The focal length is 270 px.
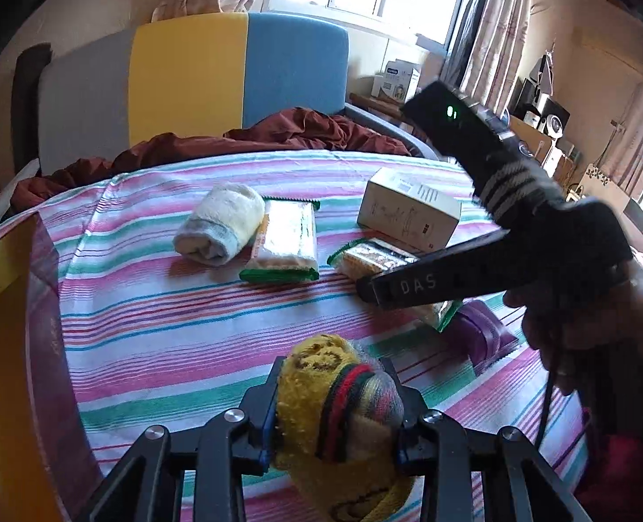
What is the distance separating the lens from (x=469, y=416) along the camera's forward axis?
0.13m

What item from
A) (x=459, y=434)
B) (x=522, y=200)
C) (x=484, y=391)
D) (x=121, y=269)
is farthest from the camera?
(x=121, y=269)

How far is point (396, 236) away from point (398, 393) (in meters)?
0.21

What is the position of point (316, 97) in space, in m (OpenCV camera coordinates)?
(-0.022, -0.576, 0.829)

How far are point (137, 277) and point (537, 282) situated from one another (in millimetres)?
245

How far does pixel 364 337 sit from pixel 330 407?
0.11m

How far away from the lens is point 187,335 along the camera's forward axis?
150 mm

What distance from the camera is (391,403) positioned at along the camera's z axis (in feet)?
0.24

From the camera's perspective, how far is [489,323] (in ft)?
0.52

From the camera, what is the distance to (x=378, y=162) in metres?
0.43

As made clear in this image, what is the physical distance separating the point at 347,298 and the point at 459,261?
0.361 ft

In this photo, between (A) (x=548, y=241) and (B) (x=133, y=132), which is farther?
(B) (x=133, y=132)

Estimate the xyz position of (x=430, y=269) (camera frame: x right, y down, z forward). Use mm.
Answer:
(45, 3, 107)

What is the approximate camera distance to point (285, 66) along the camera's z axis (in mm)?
722

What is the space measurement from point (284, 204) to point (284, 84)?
2.445ft

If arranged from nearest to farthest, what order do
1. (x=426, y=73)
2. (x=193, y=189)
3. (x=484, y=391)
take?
(x=484, y=391) → (x=193, y=189) → (x=426, y=73)

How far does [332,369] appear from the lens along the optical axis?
0.08 meters

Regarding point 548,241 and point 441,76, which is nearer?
point 548,241

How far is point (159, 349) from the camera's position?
138mm

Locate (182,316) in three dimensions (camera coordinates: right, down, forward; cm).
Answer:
(-9.2, 3.4, 15.9)

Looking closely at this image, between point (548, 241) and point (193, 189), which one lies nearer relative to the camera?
point (548, 241)

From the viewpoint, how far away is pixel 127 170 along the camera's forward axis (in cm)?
31.5

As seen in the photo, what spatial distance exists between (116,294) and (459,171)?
629 millimetres
